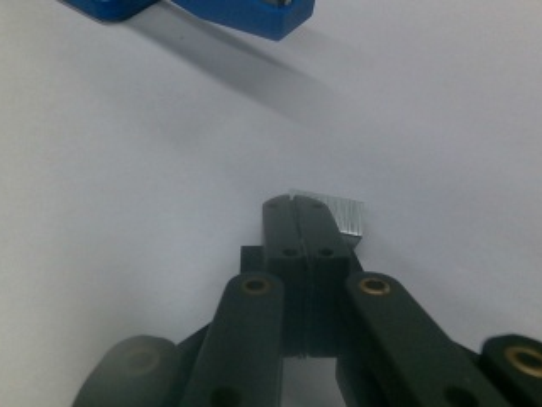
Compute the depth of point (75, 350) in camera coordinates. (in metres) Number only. 0.094
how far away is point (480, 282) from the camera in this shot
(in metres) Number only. 0.113
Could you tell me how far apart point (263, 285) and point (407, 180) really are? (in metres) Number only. 0.083
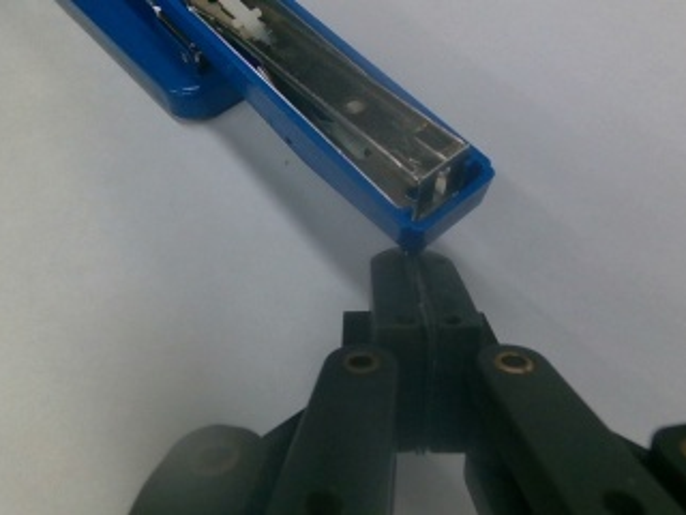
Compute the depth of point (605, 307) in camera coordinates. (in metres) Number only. 0.118
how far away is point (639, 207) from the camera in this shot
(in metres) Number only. 0.130
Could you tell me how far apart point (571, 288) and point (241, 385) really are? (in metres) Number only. 0.088
